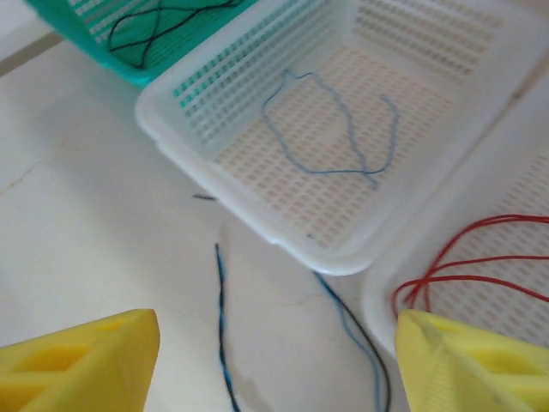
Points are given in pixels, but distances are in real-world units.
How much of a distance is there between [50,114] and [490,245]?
0.563 meters

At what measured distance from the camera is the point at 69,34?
370mm

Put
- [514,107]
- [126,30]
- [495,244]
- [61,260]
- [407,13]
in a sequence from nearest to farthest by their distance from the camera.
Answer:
[514,107] → [495,244] → [61,260] → [407,13] → [126,30]

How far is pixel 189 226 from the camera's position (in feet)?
1.213

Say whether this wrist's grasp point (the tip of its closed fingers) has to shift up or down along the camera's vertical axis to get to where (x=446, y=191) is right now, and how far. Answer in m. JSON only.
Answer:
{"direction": "up", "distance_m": 0.044}

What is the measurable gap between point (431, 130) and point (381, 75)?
103 mm

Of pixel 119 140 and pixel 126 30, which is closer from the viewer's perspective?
pixel 119 140

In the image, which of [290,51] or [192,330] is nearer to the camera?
[192,330]

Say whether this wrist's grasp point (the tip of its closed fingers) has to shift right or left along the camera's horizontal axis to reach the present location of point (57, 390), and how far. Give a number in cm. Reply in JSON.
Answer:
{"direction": "left", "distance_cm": 3.8}

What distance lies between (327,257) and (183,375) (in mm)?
180

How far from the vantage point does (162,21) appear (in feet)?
1.716

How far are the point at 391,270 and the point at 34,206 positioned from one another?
0.403 metres

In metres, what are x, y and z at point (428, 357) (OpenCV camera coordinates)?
(0.036, 0.035, 0.077)

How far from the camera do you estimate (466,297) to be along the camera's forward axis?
31.0 centimetres

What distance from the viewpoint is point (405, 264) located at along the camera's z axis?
23.5 cm

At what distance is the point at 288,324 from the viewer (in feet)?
1.040

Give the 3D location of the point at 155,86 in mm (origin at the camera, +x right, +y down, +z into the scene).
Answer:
(-112, -115, 322)

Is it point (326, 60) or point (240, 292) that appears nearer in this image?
point (240, 292)

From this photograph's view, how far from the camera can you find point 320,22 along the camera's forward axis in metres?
0.433

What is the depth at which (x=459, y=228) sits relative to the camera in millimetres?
335

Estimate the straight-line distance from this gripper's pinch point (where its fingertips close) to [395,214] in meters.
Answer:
0.183

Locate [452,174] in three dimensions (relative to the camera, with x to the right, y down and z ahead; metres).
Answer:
(0.138, -0.024, 0.258)

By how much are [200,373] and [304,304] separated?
0.114 m

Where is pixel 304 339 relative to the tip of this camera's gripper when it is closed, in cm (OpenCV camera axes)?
(2.8, 8.9, 21.6)

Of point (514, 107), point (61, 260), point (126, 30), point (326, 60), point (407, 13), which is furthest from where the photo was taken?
point (126, 30)

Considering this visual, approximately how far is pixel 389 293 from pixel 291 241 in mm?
76

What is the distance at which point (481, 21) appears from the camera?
358 millimetres
